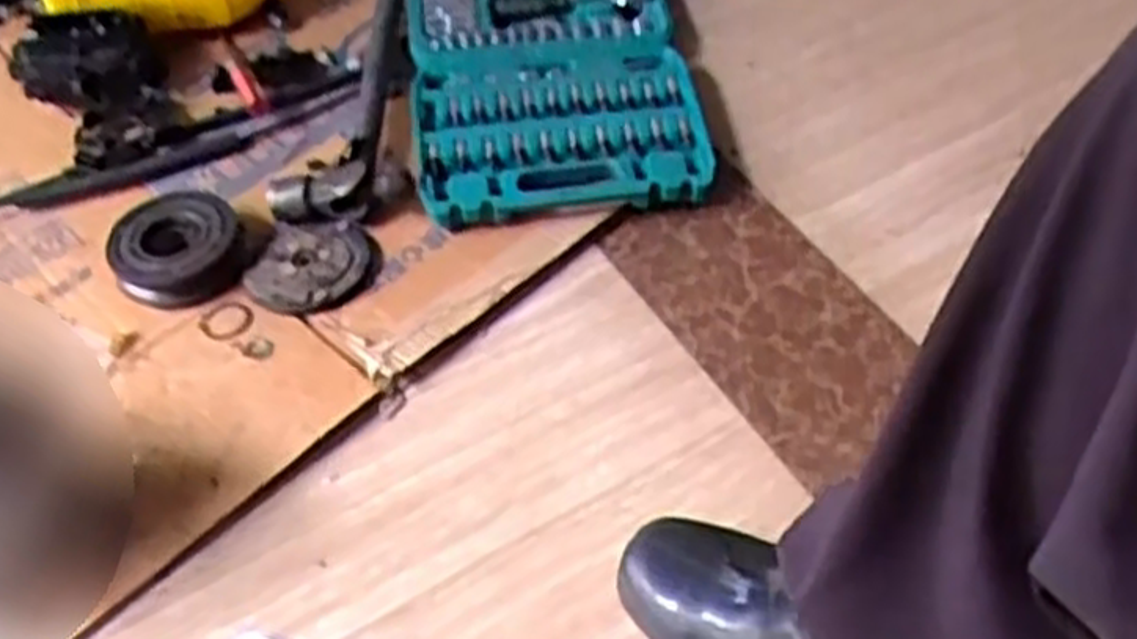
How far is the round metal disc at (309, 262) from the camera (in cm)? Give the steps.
Edge pixels: (243, 273), (374, 272)
Real span ≈ 10.4 cm
Span in pixels = sqrt((374 - 243)^2 + (273 - 272)^2) = 131 px
Focal length ≈ 1170 px
Distance from the camera = focal length * real span / span in pixels = 1170 * 10.4 / 131 = 92.9 cm
